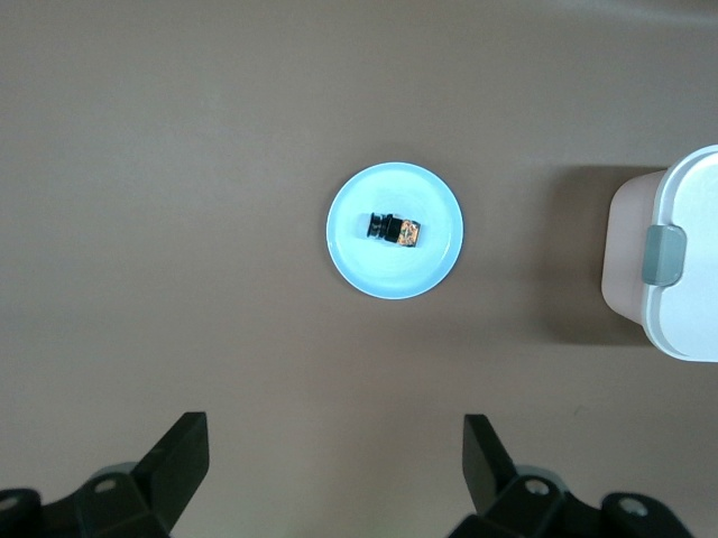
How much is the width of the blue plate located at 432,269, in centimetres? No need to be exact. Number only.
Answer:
19
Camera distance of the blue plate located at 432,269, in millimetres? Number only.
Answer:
609
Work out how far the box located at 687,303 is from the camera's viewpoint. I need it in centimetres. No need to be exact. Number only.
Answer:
47
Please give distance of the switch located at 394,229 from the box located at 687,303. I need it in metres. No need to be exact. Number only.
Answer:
0.34
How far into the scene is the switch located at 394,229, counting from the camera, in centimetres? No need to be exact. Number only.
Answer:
58
